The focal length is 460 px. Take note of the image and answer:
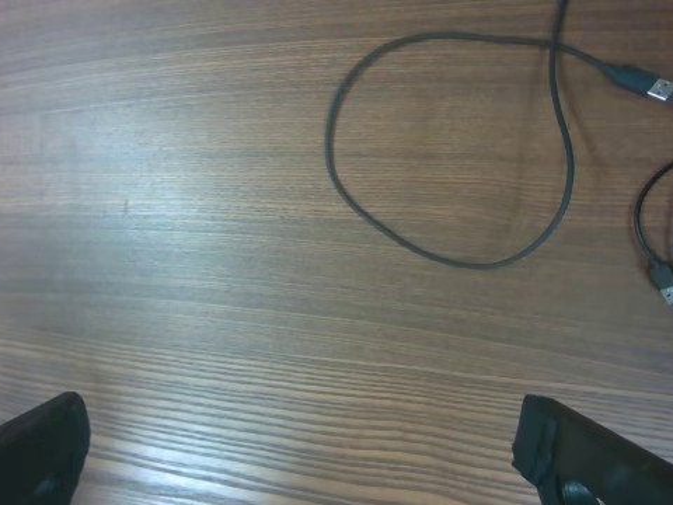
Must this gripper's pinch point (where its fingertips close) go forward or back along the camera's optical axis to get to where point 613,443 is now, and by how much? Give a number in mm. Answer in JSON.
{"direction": "back", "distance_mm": 21}

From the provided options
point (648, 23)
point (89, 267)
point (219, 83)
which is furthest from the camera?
point (89, 267)

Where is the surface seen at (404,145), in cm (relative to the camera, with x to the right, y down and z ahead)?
(5.5, -8.8, 37.7)

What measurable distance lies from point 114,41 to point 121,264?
0.218 m

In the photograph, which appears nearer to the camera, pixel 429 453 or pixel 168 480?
pixel 429 453

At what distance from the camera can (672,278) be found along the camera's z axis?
338 millimetres

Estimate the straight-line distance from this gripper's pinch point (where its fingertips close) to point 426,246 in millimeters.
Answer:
293

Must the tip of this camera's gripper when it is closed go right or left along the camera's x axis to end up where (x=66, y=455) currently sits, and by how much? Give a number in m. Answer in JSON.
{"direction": "left", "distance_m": 0.045}

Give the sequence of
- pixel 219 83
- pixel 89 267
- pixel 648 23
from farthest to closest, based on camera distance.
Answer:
1. pixel 89 267
2. pixel 219 83
3. pixel 648 23

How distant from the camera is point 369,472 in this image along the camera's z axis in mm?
384

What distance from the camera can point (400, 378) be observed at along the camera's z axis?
378 millimetres

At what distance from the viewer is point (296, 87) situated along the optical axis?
0.394 meters

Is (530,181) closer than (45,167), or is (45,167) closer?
(530,181)

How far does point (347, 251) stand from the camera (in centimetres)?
38.6

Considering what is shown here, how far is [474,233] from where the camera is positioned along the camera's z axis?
0.367m

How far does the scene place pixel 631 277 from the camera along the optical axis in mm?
346

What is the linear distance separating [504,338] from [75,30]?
495mm

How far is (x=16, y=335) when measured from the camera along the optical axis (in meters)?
0.452

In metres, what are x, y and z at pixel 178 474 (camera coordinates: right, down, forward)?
(-0.149, 0.209, 0.417)

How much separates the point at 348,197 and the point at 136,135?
0.216m

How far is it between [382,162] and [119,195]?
253 mm

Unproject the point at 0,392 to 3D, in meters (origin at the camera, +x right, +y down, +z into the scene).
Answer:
(-0.355, 0.148, 0.456)

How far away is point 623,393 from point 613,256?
4.02 inches

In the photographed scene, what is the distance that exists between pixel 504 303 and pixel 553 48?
0.199m

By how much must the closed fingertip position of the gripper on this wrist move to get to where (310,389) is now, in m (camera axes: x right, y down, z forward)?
(-0.017, 0.084, 0.298)

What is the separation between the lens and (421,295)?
37.5 centimetres
